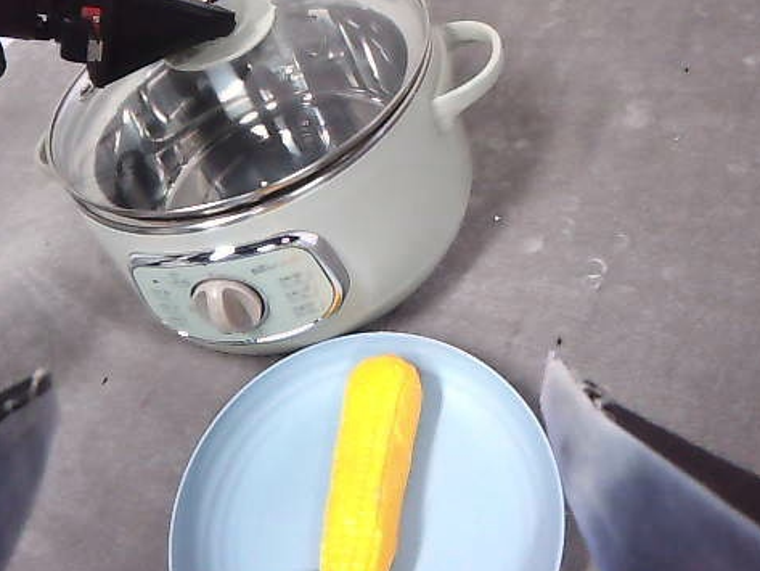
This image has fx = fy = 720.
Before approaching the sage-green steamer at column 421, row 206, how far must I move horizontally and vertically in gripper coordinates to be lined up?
6.6 centimeters to the right, 5.0 centimeters down
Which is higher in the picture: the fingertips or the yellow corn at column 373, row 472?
the fingertips
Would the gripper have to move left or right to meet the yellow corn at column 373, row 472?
right
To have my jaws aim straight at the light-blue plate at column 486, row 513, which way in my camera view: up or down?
down
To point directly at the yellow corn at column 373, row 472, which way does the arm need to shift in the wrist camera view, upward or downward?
down
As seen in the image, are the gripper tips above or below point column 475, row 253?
below
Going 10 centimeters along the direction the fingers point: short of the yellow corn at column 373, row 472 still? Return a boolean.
true
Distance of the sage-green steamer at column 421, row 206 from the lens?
about 40.4 centimeters
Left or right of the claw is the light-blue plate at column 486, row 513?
right
